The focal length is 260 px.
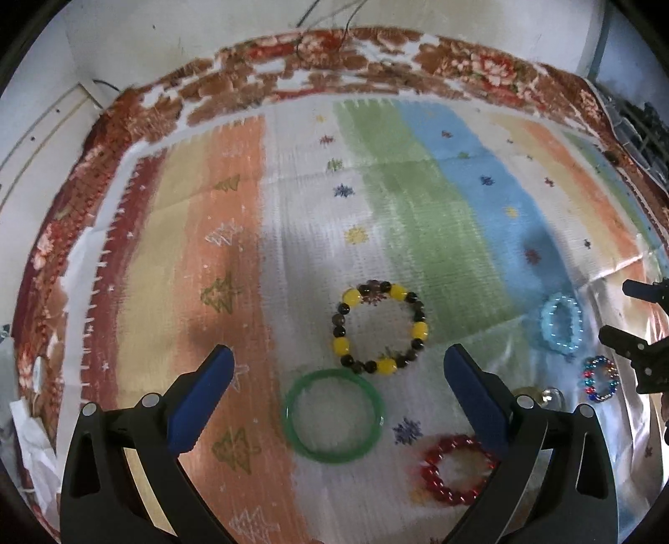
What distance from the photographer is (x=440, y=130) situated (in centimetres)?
34.1

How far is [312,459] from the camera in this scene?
0.154 meters

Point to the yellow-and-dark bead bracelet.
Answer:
[381, 329]

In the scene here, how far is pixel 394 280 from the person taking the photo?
0.221 m

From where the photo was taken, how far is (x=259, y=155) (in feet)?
1.022

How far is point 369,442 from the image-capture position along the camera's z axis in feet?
0.525

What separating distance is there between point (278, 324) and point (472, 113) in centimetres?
51.3

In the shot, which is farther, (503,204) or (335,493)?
(503,204)

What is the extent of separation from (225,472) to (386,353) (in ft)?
0.540

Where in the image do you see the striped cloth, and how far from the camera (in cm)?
(418, 218), 25.3 cm

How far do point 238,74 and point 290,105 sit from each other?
0.895ft

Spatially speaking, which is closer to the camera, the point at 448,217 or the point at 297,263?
the point at 297,263

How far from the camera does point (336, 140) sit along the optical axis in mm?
321

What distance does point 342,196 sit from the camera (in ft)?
0.879

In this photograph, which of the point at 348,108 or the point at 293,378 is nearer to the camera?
the point at 293,378

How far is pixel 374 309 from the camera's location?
210mm

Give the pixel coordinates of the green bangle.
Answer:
(335, 414)

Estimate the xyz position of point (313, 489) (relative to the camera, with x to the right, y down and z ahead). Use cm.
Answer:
(-1.9, 15.8, 14.1)

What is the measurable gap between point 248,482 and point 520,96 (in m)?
0.993

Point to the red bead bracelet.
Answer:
(458,469)

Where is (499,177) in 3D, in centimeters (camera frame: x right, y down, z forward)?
(22.3, -13.8, 28.9)
